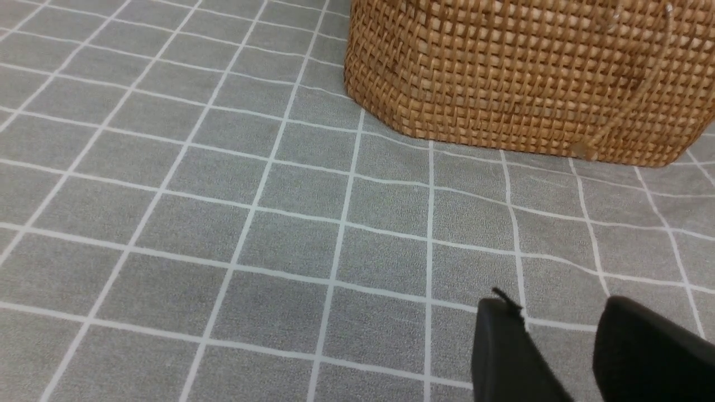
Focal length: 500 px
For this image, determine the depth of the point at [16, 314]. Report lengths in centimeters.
20.9

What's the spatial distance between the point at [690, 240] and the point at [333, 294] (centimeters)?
22.9

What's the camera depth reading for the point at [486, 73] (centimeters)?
30.1

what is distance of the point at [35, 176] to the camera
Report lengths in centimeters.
26.0

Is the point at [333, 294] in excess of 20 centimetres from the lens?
Yes

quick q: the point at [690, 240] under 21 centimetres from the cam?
No

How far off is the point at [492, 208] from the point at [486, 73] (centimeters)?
8.1

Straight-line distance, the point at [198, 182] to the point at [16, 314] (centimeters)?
10.4

